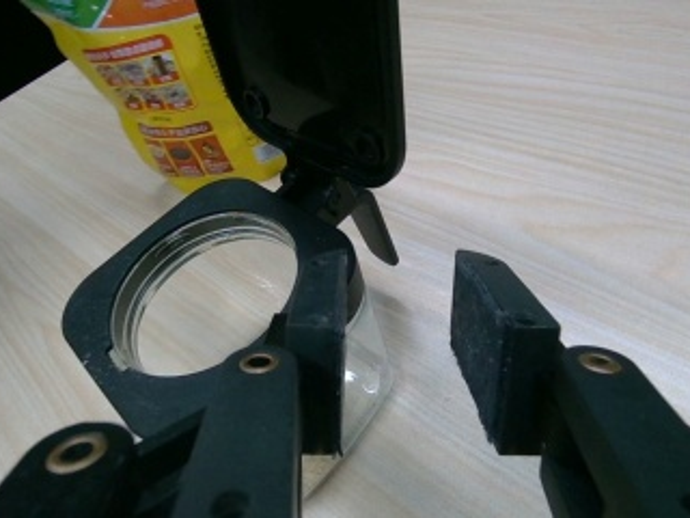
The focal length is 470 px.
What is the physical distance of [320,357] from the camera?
75 millimetres

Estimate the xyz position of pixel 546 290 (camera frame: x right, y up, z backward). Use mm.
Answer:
(88, -14, -201)

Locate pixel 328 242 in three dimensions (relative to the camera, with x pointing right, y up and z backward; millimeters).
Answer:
(-4, 4, -120)

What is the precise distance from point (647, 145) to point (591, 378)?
0.744 ft

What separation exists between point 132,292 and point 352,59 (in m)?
0.099

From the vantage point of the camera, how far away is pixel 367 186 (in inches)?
5.08

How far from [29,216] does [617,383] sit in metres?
0.365

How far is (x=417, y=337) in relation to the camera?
20.1 centimetres

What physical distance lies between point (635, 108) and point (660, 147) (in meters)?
0.035

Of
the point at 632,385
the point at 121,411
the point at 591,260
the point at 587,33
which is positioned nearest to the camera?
the point at 632,385

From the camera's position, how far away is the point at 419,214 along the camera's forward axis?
0.245 meters

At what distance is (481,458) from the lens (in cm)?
16.5

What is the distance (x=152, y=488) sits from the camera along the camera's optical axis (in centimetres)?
6.4

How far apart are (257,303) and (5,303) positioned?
15.8 centimetres

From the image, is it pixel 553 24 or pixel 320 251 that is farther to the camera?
pixel 553 24

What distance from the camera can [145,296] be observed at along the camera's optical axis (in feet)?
0.507

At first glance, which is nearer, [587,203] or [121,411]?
[121,411]

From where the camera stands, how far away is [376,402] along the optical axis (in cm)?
17.9

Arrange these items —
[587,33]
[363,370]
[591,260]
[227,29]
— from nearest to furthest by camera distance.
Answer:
1. [227,29]
2. [363,370]
3. [591,260]
4. [587,33]

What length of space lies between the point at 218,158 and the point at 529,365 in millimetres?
234

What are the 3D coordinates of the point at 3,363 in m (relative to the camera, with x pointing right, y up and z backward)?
(-0.176, -0.054, -0.245)

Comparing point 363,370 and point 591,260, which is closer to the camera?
point 363,370

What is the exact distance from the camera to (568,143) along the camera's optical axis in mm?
253
